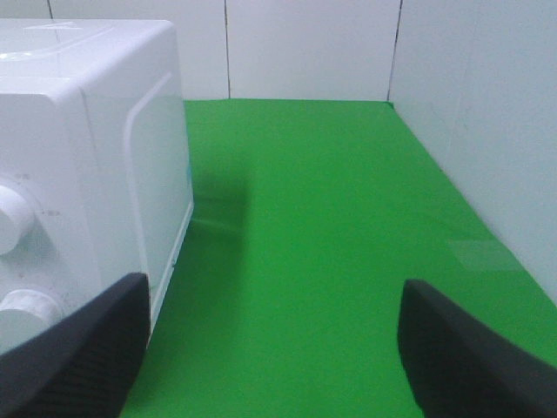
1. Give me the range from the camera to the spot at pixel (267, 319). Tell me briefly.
The depth at the spot at pixel (267, 319) is 0.42 m.
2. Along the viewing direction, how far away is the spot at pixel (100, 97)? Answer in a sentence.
Looking through the camera, the spot at pixel (100, 97) is about 0.26 m away.
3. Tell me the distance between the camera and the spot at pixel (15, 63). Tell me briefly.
The spot at pixel (15, 63) sits 0.26 m from the camera.
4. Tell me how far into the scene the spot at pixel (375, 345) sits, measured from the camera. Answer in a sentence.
From the lens, the spot at pixel (375, 345) is about 0.40 m away.
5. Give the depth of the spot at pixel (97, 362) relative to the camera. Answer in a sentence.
The camera is separated from the spot at pixel (97, 362) by 0.09 m.
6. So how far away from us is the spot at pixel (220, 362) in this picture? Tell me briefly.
The depth of the spot at pixel (220, 362) is 0.38 m.
